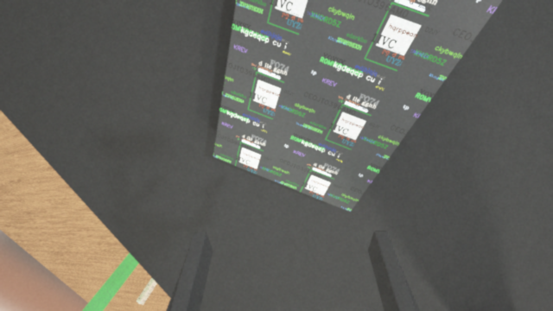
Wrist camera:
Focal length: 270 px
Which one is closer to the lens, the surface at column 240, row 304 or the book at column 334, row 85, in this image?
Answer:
book at column 334, row 85
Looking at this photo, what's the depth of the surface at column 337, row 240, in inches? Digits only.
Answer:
14.8
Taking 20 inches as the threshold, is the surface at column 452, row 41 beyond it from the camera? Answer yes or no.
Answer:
No
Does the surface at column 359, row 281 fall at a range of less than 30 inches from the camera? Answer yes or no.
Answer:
Yes
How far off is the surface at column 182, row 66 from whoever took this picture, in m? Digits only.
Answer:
0.282
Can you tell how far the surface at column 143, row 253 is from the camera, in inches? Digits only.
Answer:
22.4
